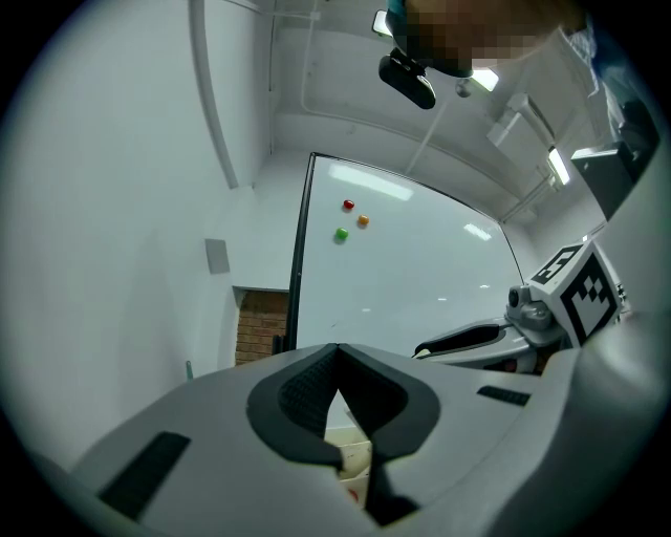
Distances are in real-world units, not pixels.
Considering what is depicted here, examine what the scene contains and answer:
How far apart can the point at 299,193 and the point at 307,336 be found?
4.315ft

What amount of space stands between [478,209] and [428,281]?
9.046 feet

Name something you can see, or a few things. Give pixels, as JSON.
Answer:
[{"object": "box", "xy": [352, 460]}]

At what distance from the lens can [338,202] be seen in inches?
15.66

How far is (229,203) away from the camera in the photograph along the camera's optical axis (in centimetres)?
94.9

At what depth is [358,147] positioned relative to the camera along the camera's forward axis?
60.86 inches

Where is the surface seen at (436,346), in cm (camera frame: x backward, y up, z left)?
(-14.7, -8.5, -11.1)

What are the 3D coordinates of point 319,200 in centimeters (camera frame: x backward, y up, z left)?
(-38.5, 17.5, 4.2)

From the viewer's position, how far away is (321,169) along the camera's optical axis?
1.451 feet

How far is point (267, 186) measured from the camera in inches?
49.65

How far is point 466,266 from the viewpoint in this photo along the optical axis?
43.1cm

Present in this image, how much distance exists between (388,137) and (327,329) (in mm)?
2031

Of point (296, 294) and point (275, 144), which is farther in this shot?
point (275, 144)

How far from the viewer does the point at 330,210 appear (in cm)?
38.1

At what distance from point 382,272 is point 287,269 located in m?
0.801

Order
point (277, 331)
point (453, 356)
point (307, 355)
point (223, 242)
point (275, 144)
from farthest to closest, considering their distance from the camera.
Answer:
1. point (275, 144)
2. point (277, 331)
3. point (223, 242)
4. point (453, 356)
5. point (307, 355)

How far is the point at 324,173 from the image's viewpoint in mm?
437

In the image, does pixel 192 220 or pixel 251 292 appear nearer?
pixel 192 220
